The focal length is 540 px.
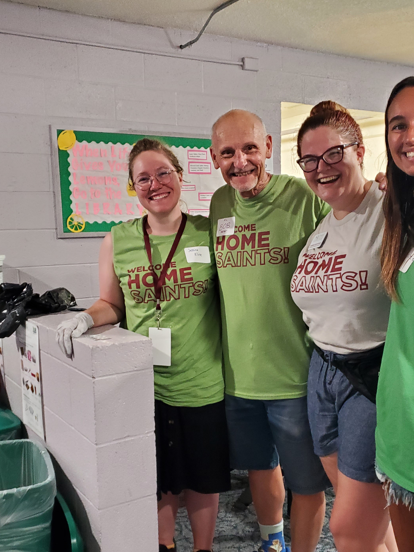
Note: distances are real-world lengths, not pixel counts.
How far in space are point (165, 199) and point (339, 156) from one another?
0.63 m

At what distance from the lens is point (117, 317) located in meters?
2.00

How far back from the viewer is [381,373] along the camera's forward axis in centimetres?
125

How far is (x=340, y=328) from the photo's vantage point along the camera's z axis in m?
1.47

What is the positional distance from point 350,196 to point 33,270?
230 cm

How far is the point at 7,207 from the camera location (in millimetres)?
3219

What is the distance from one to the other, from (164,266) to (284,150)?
627cm

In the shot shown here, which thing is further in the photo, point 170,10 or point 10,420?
point 170,10

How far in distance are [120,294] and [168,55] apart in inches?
87.5

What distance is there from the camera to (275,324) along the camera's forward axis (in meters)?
1.72

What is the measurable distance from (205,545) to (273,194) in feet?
4.36

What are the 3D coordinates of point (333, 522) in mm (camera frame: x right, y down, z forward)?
(349, 681, 1442)

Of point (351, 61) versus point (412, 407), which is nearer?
point (412, 407)

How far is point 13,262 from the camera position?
326 centimetres

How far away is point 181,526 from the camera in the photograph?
97.4 inches

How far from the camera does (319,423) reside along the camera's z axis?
1.55 metres

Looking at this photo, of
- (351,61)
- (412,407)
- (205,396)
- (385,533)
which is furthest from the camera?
(351,61)

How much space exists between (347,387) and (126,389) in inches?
25.1

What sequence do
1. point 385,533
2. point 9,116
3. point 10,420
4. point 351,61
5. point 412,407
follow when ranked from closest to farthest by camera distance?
point 412,407 < point 385,533 < point 10,420 < point 9,116 < point 351,61

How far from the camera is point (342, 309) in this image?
1462 mm

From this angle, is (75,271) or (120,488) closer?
(120,488)

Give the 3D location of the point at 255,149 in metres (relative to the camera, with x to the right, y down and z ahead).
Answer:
(0.16, -0.42, 1.80)

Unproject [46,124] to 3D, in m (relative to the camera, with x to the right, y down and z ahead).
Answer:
(-0.95, -0.90, 3.30)
